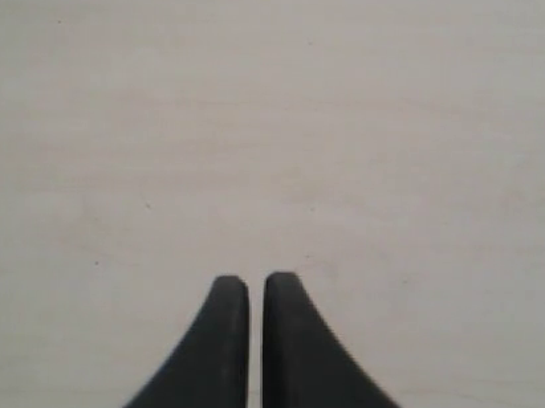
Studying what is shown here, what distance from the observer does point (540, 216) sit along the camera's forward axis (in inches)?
14.62

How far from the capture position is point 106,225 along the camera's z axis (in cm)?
37.4

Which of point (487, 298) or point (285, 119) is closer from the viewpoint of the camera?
point (487, 298)

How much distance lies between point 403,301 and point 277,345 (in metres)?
0.25

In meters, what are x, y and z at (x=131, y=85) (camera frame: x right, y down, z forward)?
(-0.106, -0.090, 0.486)

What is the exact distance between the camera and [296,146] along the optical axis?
42.4 centimetres

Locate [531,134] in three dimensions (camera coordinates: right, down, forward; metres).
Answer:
(0.167, -0.045, 0.427)

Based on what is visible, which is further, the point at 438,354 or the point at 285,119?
the point at 285,119

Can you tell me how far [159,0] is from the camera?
0.60 metres

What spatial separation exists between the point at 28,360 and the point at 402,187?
22.3cm

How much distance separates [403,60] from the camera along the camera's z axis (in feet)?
1.65

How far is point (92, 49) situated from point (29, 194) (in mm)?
181

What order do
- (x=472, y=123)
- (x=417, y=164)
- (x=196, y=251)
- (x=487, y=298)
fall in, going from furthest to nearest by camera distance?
1. (x=472, y=123)
2. (x=417, y=164)
3. (x=196, y=251)
4. (x=487, y=298)

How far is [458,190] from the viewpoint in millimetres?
389

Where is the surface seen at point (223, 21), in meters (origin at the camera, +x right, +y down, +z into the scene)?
(-0.043, -0.159, 0.560)

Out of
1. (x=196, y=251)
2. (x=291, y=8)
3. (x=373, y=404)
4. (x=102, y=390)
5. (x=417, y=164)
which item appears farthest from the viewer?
(x=291, y=8)

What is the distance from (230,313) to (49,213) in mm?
309

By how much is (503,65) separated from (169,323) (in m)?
0.33

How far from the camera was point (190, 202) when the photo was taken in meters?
0.39

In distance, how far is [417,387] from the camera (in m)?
0.29

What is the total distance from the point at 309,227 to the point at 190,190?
78mm

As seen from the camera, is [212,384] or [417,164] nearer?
[212,384]

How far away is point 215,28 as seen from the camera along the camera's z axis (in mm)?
552
